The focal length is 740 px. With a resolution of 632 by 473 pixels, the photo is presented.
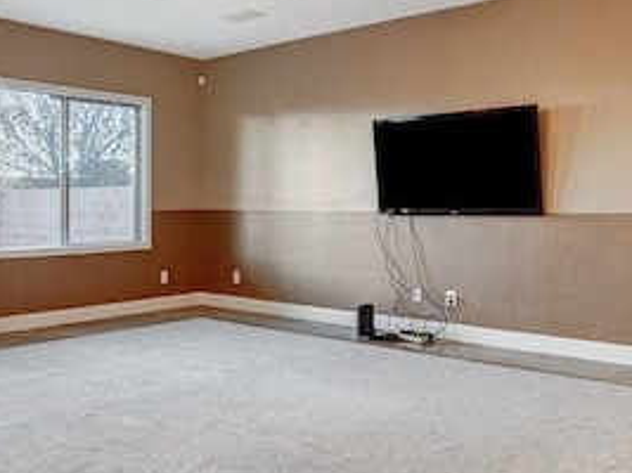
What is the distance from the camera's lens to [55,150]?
685 cm

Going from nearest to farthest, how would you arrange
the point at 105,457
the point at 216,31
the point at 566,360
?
the point at 105,457
the point at 566,360
the point at 216,31

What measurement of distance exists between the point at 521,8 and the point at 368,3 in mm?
1192

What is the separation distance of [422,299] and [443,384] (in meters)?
1.87

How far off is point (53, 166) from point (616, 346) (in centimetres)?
500

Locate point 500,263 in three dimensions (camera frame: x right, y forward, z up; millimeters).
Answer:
(1446, 6259, -206)

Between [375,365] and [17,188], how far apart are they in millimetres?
3596

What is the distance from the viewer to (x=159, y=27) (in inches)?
263

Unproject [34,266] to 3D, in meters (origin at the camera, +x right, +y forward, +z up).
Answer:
(-2.61, 6.58, -0.27)

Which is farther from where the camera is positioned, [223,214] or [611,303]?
[223,214]

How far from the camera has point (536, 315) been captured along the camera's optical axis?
611 centimetres

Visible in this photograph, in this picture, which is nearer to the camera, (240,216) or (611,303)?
(611,303)

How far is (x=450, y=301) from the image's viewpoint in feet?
21.4

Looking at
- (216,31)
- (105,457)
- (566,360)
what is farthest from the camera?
(216,31)

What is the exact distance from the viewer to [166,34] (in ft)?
22.8

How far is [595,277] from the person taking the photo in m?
5.83

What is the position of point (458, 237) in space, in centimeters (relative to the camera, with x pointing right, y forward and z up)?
(116, 649, 0)

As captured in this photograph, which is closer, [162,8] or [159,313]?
[162,8]

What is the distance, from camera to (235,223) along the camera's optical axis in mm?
7985

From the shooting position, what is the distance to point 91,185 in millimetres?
7219

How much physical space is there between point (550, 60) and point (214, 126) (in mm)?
3665

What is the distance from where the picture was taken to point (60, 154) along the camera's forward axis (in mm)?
6885

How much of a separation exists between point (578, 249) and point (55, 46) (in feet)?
15.9
